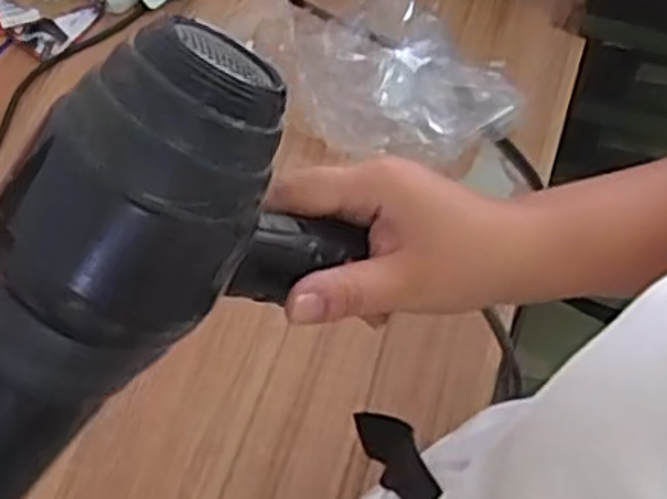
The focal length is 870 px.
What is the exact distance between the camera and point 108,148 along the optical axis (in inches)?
10.47

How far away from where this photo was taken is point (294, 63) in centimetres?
74.2

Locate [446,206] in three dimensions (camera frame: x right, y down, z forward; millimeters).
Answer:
(45, -20, 384)

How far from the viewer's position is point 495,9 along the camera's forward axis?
0.907 meters

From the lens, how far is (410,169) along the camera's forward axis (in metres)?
0.380

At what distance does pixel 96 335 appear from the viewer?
286 millimetres

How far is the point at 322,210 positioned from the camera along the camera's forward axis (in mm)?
378

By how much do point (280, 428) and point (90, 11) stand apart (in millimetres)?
475

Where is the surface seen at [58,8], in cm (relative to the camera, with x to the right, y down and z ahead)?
(-29.0, -25.5, 86.7)

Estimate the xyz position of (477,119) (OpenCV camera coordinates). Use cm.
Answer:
(12.3, -11.8, 80.6)

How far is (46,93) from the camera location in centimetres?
81.8

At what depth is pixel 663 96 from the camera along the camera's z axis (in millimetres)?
935

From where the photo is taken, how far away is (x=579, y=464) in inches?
10.91
